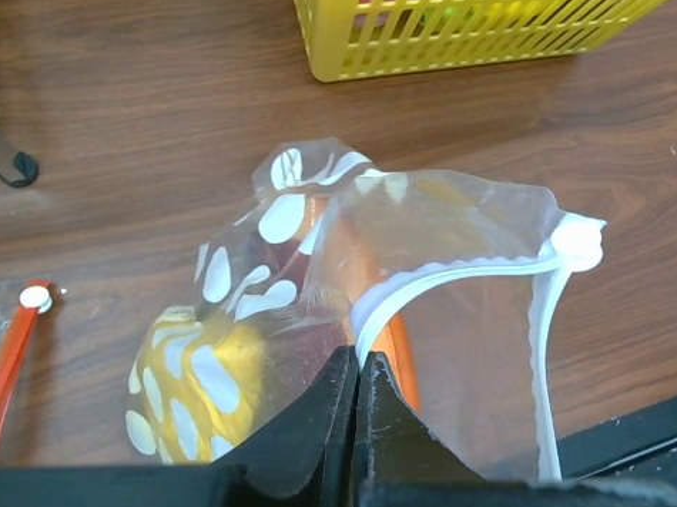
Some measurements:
How far away from the viewer does the spot at pixel x=542, y=22 sit (cm)? Answer in JSON.
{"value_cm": 38.8}
What depth does the camera see the spot at pixel x=17, y=429 at (cm)? Answer in JSON.
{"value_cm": 35.8}
For this image, determine the depth of the spot at pixel x=482, y=33. I need it in cm. Answer in JSON.
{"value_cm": 38.9}
Depth to the spot at pixel x=37, y=118, please. I need it in cm. Answer in JSON.
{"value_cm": 40.1}
What's the depth of the spot at pixel x=294, y=96 in this frame (cm)? Answer in JSON.
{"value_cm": 43.4}
How far off is the spot at pixel x=587, y=17 from whoever took this picture (cm)? Answer in JSON.
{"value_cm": 39.7}
In this picture, how far from the camera is the spot at pixel x=468, y=167 (cm)? Answer in JSON.
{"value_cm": 44.5}
I'm wondering how far the spot at pixel x=542, y=22 is from the spot at pixel x=37, y=118. I need it in cm. Answer in JSON.
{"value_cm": 35.8}
